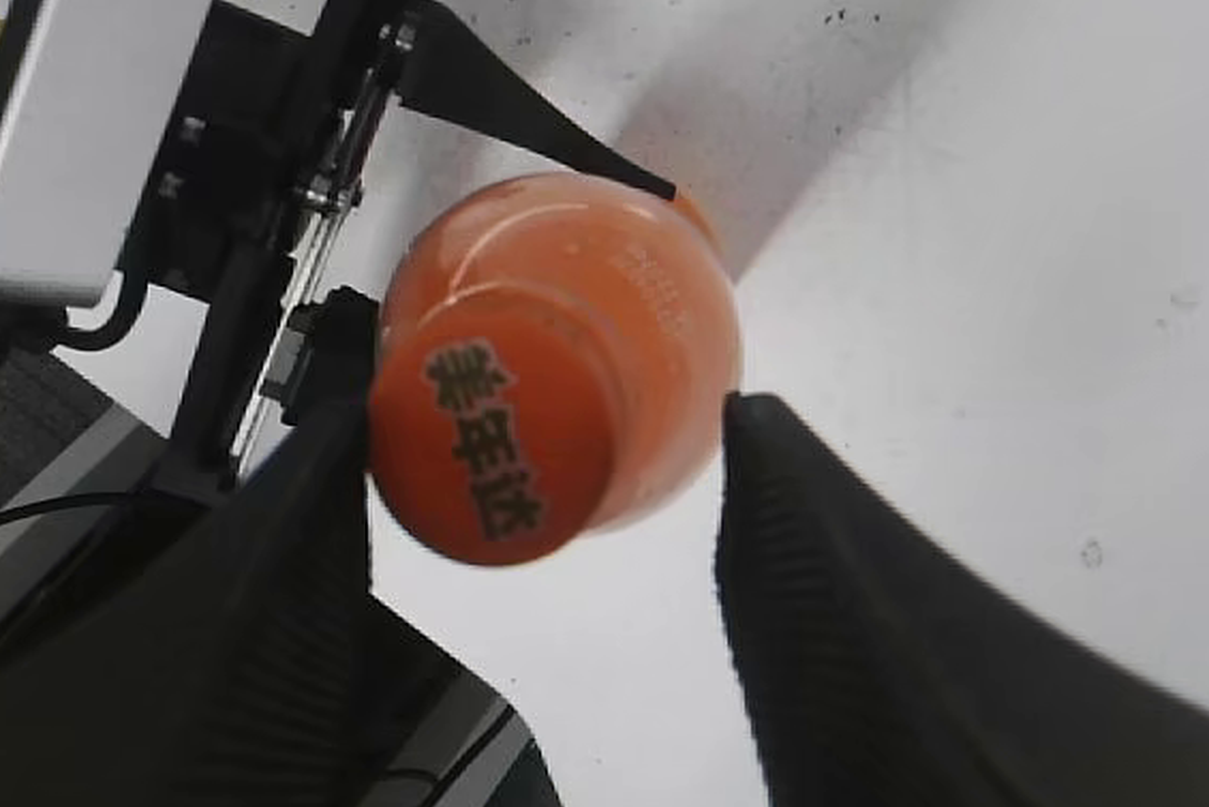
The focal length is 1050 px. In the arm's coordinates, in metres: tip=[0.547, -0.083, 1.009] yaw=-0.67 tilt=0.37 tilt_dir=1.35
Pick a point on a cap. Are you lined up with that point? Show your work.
Cap: at (491, 439)
Spot straight below the gripper: (549, 482)
Gap right in the image ≈ -0.007 m
Gap up in the image ≈ 0.005 m
Image right, in the arm's axes = (cos(yaw), sin(yaw)) = (cos(-0.67), sin(-0.67)) = (0.784, -0.621)
Image up, in the arm's axes = (-sin(yaw), cos(yaw)) = (0.621, 0.784)
Move = gap right × image right + gap up × image up = -0.007 × (0.784, -0.621) + 0.005 × (0.621, 0.784) = (-0.002, 0.008) m
Target = tip + move = (0.547, -0.083) + (-0.002, 0.008) = (0.545, -0.075) m
Length of the move = √((-0.002)² + 0.008²) = 0.008 m
Lined up (within 0.02 m)? 0.008 < 0.02, so yes
